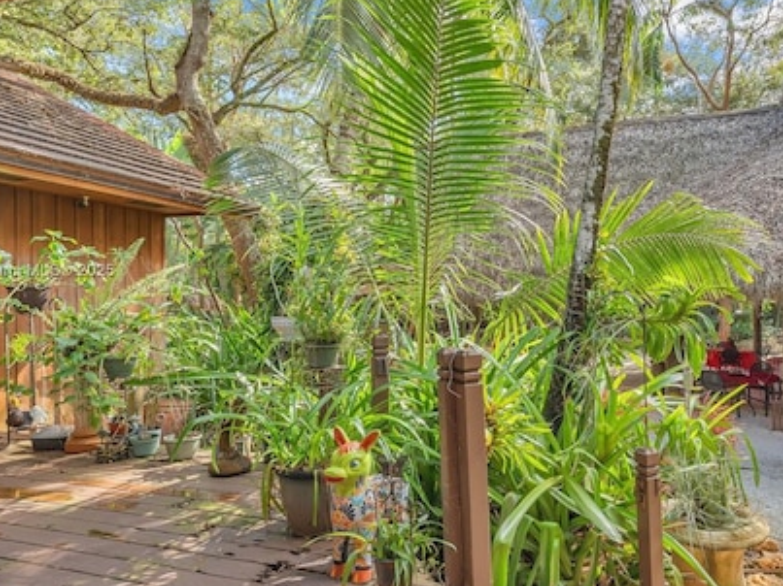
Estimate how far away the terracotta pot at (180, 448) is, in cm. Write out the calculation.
Endpoints: (163, 444), (200, 444)
Real size ~ 21.6 cm
Size in the image = 200 - 163 = 37 px
Focal length ~ 640 px
Depth = focal length * real size / size in the image = 640 * 21.6 / 37 = 373.6 cm
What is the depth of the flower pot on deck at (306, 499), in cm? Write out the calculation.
Endpoints: (301, 469), (301, 537)
Real size ~ 26.0 cm
Size in the image = 537 - 469 = 68 px
Depth = focal length * real size / size in the image = 640 * 26.0 / 68 = 244.7 cm
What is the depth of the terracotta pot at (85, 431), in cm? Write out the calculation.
Endpoints: (87, 403), (74, 454)
Real size ~ 30.5 cm
Size in the image = sqrt((87 - 74)**2 + (454 - 403)**2) = 53 px
Depth = focal length * real size / size in the image = 640 * 30.5 / 53 = 368.3 cm
